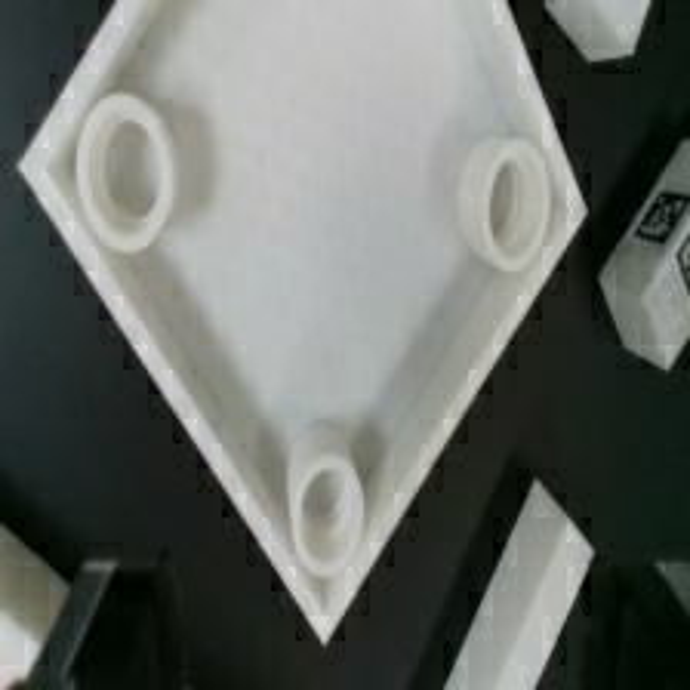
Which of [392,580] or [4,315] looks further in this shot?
[392,580]

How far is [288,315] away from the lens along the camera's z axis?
22.4 cm

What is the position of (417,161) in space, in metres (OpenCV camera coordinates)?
(0.032, -0.047, 0.228)

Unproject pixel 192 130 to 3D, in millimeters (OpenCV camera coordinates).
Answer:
(-66, -49, 206)

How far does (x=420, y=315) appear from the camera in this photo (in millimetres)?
238

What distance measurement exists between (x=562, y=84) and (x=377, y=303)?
0.112 metres

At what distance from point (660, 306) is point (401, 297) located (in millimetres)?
126

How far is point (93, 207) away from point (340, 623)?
161mm

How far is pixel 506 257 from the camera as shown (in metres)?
0.216

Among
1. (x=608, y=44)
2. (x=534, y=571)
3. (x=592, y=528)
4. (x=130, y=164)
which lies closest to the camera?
(x=130, y=164)

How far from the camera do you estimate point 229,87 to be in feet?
0.678

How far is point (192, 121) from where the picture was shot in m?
0.205

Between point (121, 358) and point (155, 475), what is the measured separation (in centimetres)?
3.4

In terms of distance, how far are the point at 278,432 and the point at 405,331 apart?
0.067m

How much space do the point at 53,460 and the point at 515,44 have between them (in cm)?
22.2

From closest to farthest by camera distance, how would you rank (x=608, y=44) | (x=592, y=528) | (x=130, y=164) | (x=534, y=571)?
1. (x=130, y=164)
2. (x=608, y=44)
3. (x=534, y=571)
4. (x=592, y=528)

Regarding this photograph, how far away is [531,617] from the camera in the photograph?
0.247 m

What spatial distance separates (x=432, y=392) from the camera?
236 millimetres

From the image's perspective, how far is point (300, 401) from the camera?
231 mm

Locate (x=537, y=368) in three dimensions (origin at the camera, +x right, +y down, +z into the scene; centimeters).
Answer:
(10.1, 0.9, 26.2)

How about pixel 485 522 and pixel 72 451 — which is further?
pixel 485 522

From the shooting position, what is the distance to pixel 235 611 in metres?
0.242

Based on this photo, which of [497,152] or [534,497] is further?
[534,497]
